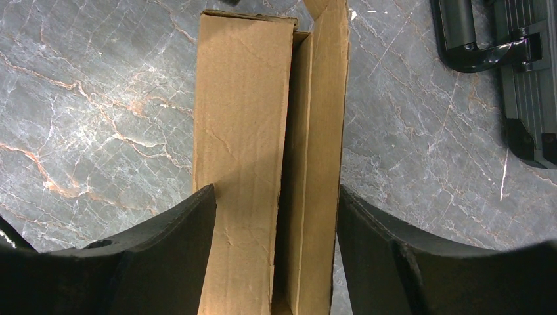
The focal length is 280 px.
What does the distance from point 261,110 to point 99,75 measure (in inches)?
6.06

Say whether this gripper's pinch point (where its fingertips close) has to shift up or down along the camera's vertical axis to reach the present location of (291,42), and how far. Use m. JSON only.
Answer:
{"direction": "up", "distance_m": 0.076}

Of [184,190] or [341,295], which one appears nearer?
[184,190]

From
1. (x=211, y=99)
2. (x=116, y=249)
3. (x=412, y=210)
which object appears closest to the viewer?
(x=116, y=249)

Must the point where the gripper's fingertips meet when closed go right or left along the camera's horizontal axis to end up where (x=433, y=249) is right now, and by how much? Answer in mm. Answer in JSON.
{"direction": "right", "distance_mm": 38}

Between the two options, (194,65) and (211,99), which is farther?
(194,65)

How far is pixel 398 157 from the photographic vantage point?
0.268 m

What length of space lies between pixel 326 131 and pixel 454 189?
0.225 meters

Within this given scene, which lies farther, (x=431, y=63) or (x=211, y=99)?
(x=431, y=63)

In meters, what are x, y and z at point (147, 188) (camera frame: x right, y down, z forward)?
(-0.108, 0.025, 0.236)

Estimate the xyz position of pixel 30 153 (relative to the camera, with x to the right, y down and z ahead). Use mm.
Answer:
(-192, -4, 219)

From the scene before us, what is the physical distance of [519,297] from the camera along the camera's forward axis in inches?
1.56

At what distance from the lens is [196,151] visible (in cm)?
15.0

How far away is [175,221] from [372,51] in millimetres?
229

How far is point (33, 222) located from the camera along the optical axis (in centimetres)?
22.6

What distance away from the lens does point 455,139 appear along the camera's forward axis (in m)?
0.276

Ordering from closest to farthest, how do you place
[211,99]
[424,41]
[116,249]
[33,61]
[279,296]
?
[116,249], [211,99], [279,296], [33,61], [424,41]

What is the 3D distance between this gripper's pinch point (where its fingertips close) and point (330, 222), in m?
0.037

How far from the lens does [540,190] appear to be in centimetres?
30.0

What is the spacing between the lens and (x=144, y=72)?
0.225m

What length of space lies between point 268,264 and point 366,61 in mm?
192

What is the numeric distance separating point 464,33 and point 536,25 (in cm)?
4.5

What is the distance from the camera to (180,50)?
0.227 m

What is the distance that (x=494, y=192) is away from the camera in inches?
11.46

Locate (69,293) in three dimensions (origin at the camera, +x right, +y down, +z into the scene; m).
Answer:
(-0.036, 0.024, 0.049)

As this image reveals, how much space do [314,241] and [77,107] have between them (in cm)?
20.9

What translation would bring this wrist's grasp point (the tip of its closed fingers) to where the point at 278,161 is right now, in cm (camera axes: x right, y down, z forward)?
(0.3, -1.5, 0.2)
